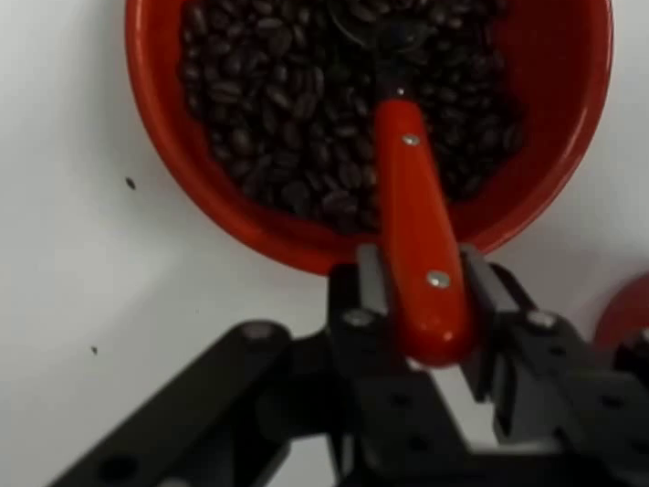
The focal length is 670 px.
[request] Report the depth value at the spot at 532,462. Tell me briefly.
[reply] Close to 9.8 cm.
[request] Which is closest to the camera between the spot at 445,114 and the spot at 591,270? Tell me briefly.
[reply] Looks like the spot at 445,114.
[request] closer one? the spot at 583,173 / the spot at 437,351
Tell me briefly.
[reply] I'd say the spot at 437,351.
[request] The spot at 216,55: less than 40 cm from camera?
[reply] Yes
[request] What's the depth to the spot at 648,14? Tell me briefly.
[reply] The spot at 648,14 sits about 29.3 cm away.
[request] Say how far the spot at 583,173 is from the spot at 591,270. Tell me briefly.
[reply] Roughly 4.2 cm.
